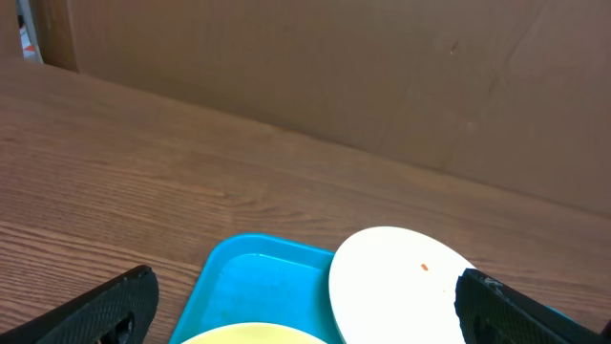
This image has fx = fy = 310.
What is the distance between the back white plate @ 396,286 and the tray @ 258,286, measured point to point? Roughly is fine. 14 centimeters
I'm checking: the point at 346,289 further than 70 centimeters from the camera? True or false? false
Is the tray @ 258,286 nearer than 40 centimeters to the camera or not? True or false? true
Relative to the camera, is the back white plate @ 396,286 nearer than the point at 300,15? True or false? true
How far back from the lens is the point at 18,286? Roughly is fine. 23 centimeters
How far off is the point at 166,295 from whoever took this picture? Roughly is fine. 26 centimeters
